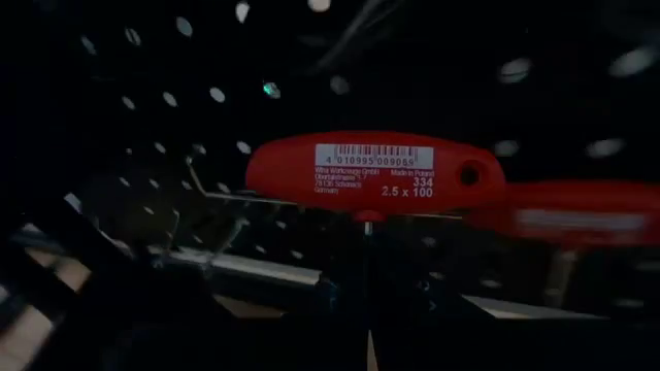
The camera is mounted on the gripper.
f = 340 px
Prompt: From where this photo was taken, how far away is the red T-handle driver at x=376, y=176?
A) 0.163 m
B) 0.057 m
C) 0.275 m
D) 0.096 m
Response: D) 0.096 m

Prompt: Need to know if point x=543, y=190 is further from the camera than point x=448, y=267.
A) Yes
B) No
Response: B) No

Prompt: Range to point x=221, y=195?
A) 0.218 m
B) 0.696 m
C) 1.242 m
D) 0.390 m
Response: A) 0.218 m

Prompt: What is the direct line distance between the red T-handle driver at x=376, y=176 and point x=543, y=190?
A) 0.122 m
B) 0.062 m
C) 0.243 m
Response: B) 0.062 m

Prompt: Pick the farther one: point x=219, y=281 or point x=391, y=24.
A) point x=219, y=281
B) point x=391, y=24
Response: A) point x=219, y=281

Prompt: Depth estimate for point x=377, y=166, please.
A) 0.048 m
B) 0.096 m
C) 0.024 m
D) 0.012 m
Response: B) 0.096 m

Prompt: Give the depth of point x=127, y=205 relative to the camera.
A) 0.275 m
B) 0.563 m
Response: A) 0.275 m

